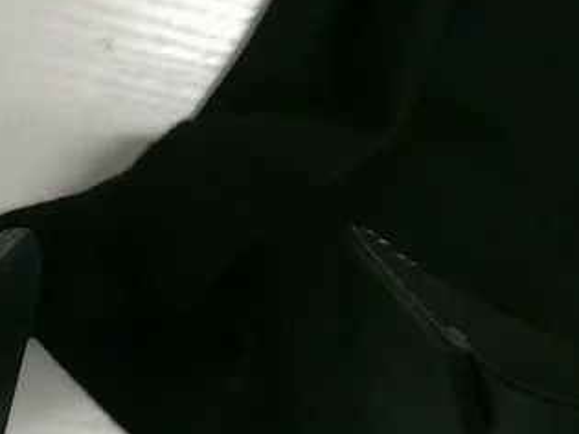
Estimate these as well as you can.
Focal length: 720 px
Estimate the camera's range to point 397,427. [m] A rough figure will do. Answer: 0.11 metres.
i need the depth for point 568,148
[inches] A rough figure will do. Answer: The depth is 8 inches.
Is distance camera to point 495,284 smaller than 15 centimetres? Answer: No
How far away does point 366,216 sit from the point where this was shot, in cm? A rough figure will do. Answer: That's 19 centimetres.
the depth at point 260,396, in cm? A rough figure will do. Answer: Approximately 18 centimetres.
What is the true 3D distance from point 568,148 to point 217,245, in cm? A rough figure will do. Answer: Best guess: 11 centimetres.
